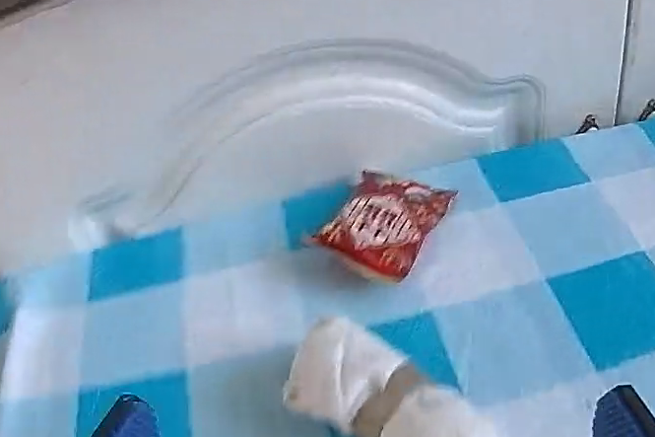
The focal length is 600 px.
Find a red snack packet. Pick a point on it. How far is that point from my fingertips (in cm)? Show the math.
Where the fingertips would meet: at (373, 392), depth ≈ 13.1 cm
Red snack packet: at (380, 229), depth ≈ 28.5 cm
Forward = object depth - fingertip depth = 28.5 - 13.1 = 15.4 cm
Right of the fingertips ≈ 0.3 cm
Down from the fingertips ≈ -3.7 cm
Total distance = sqrt(forward^2 + right^2 + down^2) = sqrt(15.4^2 + 0.3^2 + (-3.7)^2) = 15.8 cm
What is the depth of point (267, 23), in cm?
26.5
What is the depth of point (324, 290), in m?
0.284
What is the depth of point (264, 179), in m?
0.322
